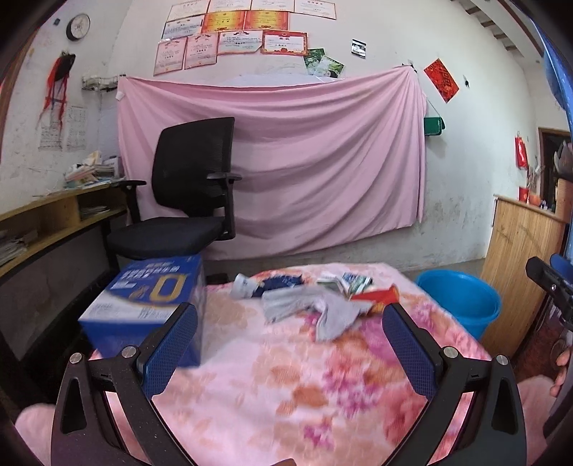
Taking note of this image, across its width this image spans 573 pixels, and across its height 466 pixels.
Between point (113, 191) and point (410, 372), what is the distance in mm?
1194

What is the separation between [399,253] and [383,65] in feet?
4.51

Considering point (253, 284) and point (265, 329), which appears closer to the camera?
point (265, 329)

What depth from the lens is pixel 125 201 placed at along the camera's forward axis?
0.87m

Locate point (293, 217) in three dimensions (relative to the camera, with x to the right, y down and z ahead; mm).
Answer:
(33, -135, 1219)

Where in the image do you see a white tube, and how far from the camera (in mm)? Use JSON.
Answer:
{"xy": [244, 285], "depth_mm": 354}

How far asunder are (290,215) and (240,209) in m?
0.27

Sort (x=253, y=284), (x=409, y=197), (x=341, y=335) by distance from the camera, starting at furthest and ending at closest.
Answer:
(x=409, y=197)
(x=253, y=284)
(x=341, y=335)

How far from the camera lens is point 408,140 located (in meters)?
1.15

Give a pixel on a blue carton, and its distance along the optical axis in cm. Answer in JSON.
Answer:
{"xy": [147, 308], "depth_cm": 20.5}

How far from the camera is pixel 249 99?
97.9cm

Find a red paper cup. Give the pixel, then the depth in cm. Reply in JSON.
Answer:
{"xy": [376, 296], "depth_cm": 31.8}

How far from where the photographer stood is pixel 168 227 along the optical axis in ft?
2.62

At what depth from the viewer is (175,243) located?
25.24 inches

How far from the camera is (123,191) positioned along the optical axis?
2.667 ft

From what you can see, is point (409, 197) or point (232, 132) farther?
point (409, 197)

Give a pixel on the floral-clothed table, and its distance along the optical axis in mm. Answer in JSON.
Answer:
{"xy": [272, 387], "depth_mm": 194}

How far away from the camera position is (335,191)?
1.22 m

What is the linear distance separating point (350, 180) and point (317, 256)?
513 millimetres

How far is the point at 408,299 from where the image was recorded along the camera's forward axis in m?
0.37

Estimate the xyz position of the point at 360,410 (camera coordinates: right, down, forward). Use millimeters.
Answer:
(70, 162, 157)

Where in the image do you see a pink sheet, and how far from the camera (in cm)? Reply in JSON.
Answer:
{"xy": [287, 172], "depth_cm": 113.5}

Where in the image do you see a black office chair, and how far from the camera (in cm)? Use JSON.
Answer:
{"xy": [186, 208], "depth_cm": 104.9}
